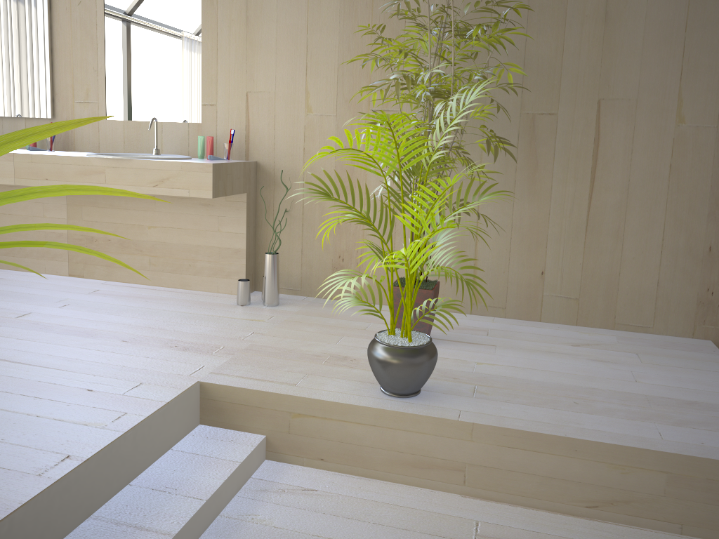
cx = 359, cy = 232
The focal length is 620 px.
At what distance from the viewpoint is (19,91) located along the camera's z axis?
3.95 metres

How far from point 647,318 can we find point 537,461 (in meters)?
1.47

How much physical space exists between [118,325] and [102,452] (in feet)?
4.09

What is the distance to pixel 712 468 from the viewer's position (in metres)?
1.89

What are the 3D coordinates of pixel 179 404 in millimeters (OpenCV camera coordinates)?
(-635, 608, 2193)

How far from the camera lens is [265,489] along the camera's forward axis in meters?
2.10

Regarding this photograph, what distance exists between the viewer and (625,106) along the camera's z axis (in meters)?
3.06

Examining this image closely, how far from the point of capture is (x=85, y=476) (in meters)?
1.73

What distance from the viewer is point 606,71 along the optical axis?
10.1 feet

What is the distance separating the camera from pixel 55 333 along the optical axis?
2.81 meters

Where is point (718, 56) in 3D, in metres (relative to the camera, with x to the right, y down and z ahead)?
(1.69, -0.83, 2.93)

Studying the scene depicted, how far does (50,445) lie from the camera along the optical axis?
5.94 feet

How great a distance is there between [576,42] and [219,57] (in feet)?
6.40

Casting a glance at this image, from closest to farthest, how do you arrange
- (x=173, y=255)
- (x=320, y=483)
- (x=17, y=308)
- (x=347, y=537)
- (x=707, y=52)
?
(x=347, y=537), (x=320, y=483), (x=707, y=52), (x=17, y=308), (x=173, y=255)

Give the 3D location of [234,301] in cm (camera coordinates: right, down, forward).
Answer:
(-70, 39, 347)

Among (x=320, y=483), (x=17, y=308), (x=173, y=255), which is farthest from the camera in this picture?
(x=173, y=255)

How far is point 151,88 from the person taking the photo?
3729 millimetres

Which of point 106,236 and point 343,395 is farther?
point 106,236

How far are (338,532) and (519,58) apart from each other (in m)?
2.37

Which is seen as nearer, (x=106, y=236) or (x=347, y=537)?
(x=347, y=537)

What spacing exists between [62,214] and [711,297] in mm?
3686

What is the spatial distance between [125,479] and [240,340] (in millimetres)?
949

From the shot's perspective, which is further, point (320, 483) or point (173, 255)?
point (173, 255)
